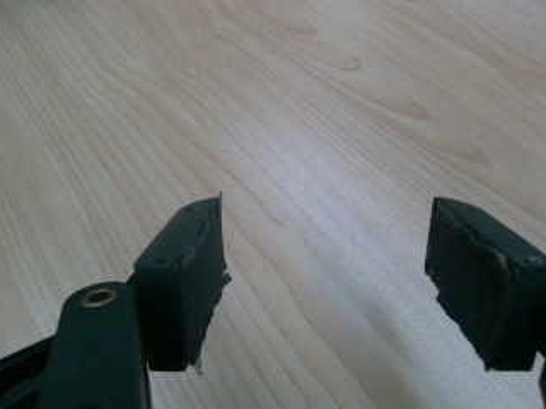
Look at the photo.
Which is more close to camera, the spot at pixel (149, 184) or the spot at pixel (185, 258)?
The spot at pixel (185, 258).
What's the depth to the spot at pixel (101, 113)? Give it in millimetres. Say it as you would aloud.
Two hundred thirty millimetres.
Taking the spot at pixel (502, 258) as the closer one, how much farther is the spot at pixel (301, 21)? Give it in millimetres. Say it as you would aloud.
One hundred sixty-six millimetres.
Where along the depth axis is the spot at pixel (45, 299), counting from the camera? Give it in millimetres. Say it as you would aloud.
One hundred eighty-two millimetres.
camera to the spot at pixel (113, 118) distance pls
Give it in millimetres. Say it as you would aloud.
Two hundred twenty-six millimetres.
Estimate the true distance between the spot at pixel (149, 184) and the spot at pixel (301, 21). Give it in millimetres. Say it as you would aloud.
One hundred thirty-nine millimetres.
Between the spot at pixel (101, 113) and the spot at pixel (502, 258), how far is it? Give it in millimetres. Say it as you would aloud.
Two hundred twenty-eight millimetres.
